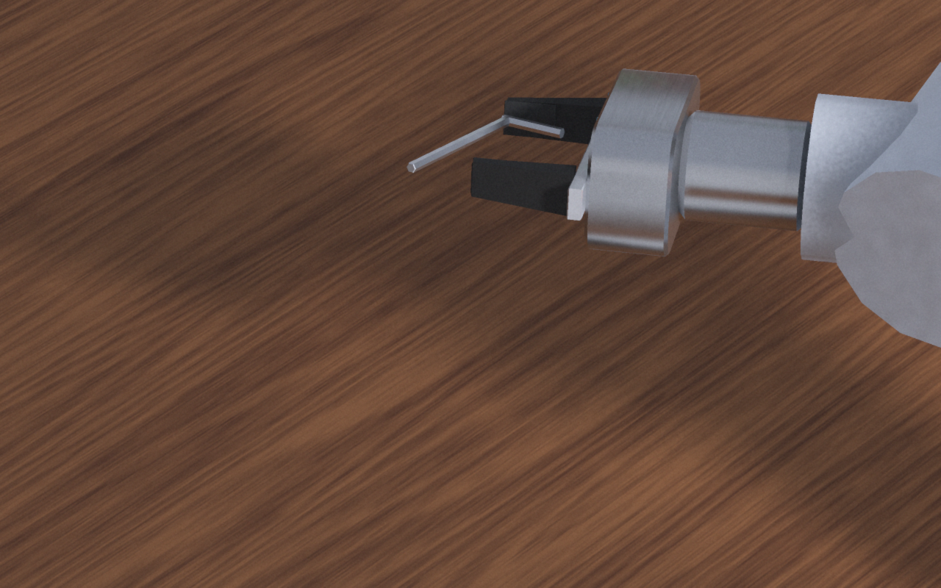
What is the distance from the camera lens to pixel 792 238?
168.3 cm

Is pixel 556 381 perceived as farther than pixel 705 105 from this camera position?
No

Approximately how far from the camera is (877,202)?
1.33m

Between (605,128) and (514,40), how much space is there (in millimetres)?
476

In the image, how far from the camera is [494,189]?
135.3 cm

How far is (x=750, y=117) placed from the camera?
1.37m

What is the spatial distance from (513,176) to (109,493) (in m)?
0.31

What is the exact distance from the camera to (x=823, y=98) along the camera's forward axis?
1.36 meters

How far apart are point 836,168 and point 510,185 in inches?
5.21

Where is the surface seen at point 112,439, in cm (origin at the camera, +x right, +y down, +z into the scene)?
(-17.1, 7.0, 158.0)

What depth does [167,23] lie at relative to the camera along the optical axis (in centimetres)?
182.4

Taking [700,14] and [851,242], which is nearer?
[851,242]

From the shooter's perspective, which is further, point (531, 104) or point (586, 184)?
point (531, 104)

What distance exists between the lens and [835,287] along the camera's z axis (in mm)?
1656

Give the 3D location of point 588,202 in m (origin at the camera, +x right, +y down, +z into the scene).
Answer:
(0.048, -0.037, 1.341)

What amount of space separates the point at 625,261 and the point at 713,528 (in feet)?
0.63

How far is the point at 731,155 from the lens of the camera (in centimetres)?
135.7
